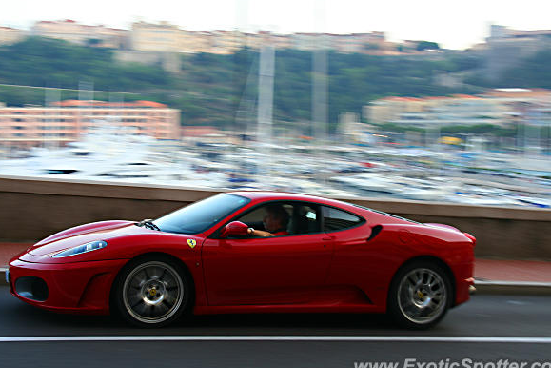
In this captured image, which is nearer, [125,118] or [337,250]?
[337,250]

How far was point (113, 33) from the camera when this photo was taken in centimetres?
1747

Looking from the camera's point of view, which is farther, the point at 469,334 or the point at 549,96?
the point at 549,96

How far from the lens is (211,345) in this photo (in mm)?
5480

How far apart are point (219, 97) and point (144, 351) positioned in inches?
462

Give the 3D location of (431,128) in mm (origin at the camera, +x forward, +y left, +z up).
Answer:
(19435, -4640, 1655)

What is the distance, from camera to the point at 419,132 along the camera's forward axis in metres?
19.2

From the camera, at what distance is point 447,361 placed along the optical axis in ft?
18.3

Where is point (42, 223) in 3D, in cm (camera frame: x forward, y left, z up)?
(1041, 371, -63)

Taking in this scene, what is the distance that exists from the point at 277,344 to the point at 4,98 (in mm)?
11114

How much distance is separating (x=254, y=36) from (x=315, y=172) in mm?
4362

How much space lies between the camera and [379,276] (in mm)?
6419

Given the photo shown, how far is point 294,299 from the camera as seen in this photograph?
20.2ft

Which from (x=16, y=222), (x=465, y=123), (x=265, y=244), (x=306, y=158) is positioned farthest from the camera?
(x=465, y=123)

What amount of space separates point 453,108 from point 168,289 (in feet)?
54.2

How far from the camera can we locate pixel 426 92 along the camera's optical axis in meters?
19.7

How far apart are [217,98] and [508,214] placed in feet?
25.1

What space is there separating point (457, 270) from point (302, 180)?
7527 mm

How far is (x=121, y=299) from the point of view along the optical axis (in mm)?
5622

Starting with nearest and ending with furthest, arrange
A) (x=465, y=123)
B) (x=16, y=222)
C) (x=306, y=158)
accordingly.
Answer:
(x=16, y=222) → (x=306, y=158) → (x=465, y=123)

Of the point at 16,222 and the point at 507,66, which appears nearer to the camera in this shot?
the point at 16,222

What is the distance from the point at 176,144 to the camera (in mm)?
15689

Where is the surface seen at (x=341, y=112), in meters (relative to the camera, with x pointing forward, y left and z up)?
(17.07, -1.71, 1.87)
